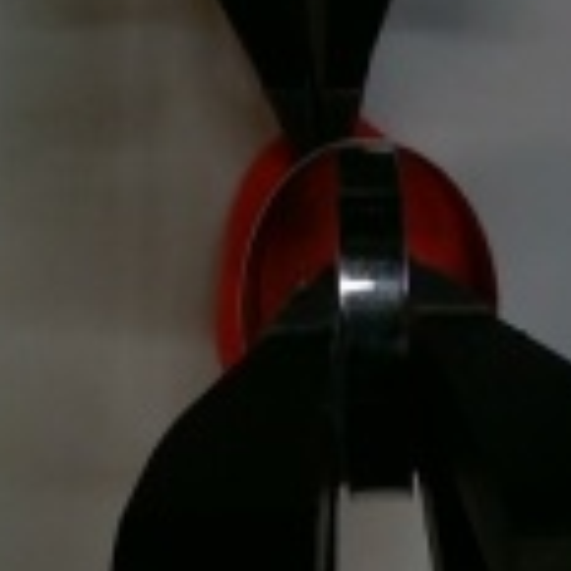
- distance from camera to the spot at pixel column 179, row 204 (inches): 10.4
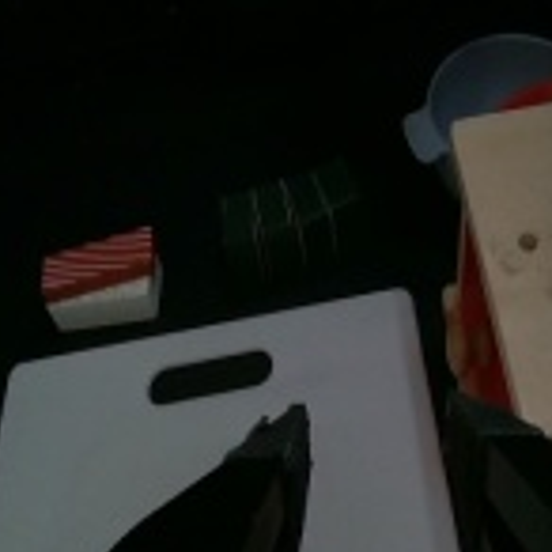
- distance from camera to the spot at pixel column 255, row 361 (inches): 14.1
